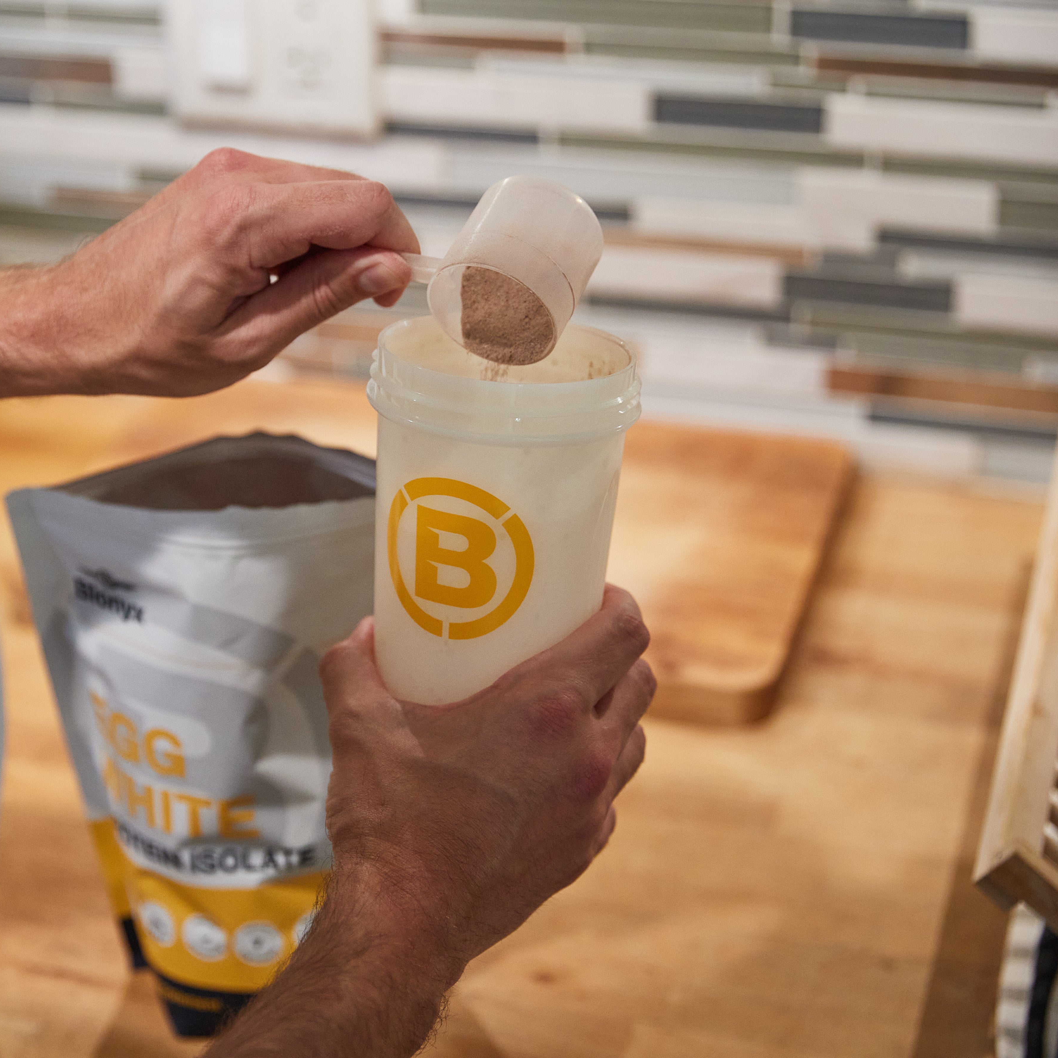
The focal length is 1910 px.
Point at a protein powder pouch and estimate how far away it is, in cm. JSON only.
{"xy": [202, 690], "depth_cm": 72.1}
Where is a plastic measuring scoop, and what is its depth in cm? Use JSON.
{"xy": [513, 270], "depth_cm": 63.1}
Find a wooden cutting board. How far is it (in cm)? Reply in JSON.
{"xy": [666, 532], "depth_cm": 103.1}
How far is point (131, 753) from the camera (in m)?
0.743
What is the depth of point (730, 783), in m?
0.873
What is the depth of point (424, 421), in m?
0.627
